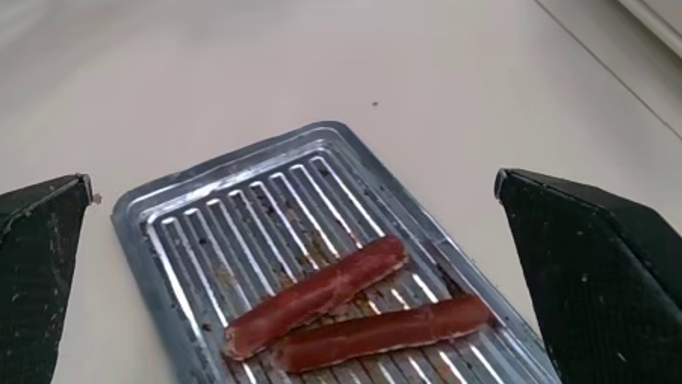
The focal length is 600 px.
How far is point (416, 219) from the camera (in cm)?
28.1
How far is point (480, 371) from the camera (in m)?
0.234
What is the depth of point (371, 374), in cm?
23.8
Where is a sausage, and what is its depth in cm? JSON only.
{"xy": [333, 286], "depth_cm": 25.0}
